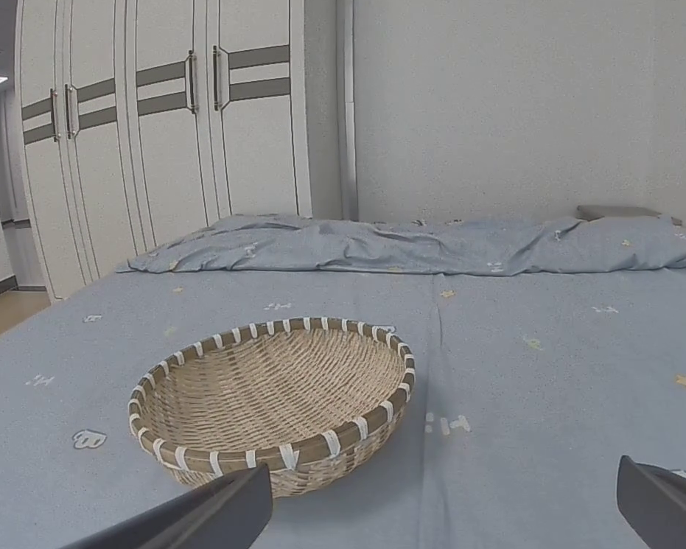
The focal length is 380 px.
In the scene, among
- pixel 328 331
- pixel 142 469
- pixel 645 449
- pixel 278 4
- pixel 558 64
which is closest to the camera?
pixel 645 449

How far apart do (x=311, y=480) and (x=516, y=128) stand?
1.83m

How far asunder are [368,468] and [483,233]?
762 millimetres

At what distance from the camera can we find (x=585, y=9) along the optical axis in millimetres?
1367

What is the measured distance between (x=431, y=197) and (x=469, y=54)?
2.381 ft

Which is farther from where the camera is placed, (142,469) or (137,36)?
(137,36)

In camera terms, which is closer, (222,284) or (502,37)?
(222,284)

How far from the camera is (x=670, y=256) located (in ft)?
2.42

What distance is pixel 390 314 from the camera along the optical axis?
66.2 cm

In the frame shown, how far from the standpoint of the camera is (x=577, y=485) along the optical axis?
267mm

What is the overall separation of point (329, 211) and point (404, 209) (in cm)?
41.2

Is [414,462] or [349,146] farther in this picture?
[349,146]

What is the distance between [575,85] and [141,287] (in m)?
1.95

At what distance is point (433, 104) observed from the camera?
1702 millimetres

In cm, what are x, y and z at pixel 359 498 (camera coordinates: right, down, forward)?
(0.6, 19.2, 30.3)

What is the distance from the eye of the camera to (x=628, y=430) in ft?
1.01

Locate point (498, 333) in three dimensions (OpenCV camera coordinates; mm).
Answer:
(237, 92, 553)

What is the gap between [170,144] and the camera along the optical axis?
148.6 cm

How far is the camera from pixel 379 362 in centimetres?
43.8

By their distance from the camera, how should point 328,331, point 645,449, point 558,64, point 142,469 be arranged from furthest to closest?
point 558,64
point 328,331
point 142,469
point 645,449

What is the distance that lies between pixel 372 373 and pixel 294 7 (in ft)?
4.45

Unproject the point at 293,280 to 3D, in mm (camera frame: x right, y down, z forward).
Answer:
(-112, 13, 883)

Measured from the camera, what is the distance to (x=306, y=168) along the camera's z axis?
1417mm
